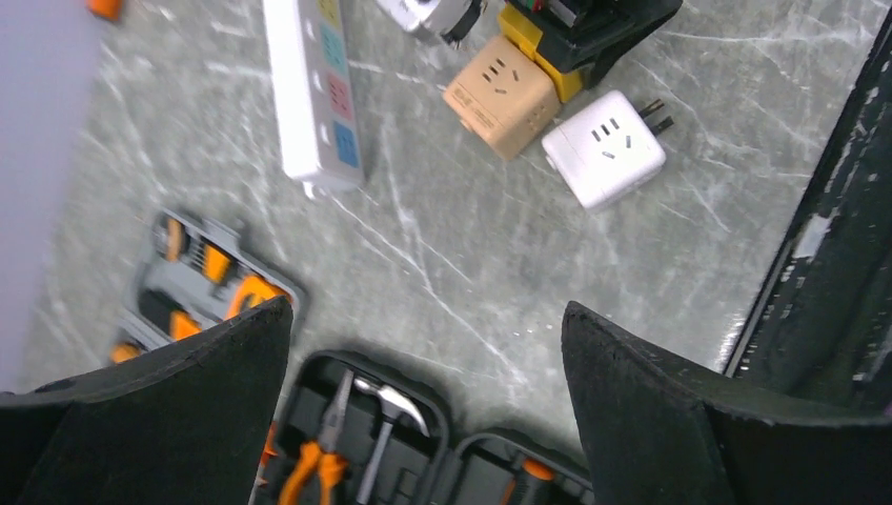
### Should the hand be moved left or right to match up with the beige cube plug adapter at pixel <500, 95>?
Right, judging by the image.

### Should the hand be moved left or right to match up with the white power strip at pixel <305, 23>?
Left, judging by the image.

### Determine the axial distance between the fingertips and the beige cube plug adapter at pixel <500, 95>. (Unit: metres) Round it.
0.19 m forward.

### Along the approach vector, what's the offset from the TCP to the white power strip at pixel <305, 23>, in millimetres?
About 274 mm along the axis.

